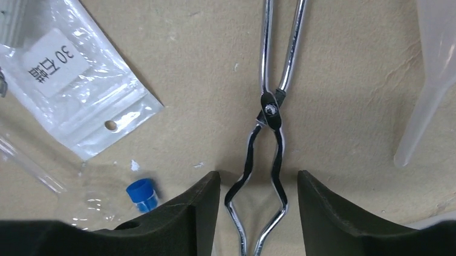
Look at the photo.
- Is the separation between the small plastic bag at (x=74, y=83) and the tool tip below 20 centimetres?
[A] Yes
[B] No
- [A] Yes
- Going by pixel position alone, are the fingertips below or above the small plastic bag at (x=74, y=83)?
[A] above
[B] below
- [B] below
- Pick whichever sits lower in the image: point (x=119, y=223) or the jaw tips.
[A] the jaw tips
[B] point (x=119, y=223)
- [B] point (x=119, y=223)
